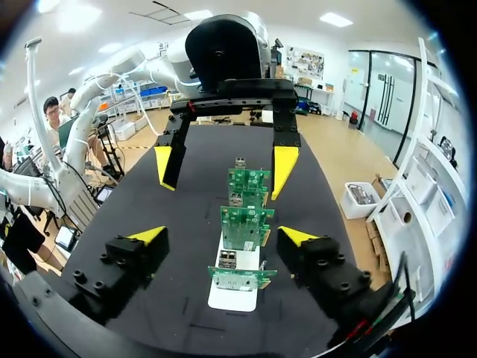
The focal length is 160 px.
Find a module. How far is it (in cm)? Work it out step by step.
Location: (246, 231)
Edges: (222, 227), (270, 230)
Size in pixels = sqrt((270 - 222)^2 + (230 - 227)^2) = 48 px
Physical size ≈ 6.7 cm
Depth = focal length * physical size / size in pixels = 160 * 6.7 / 48 = 22.3 cm
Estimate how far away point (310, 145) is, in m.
2.120
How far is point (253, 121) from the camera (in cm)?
276.7
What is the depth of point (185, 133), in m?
0.155
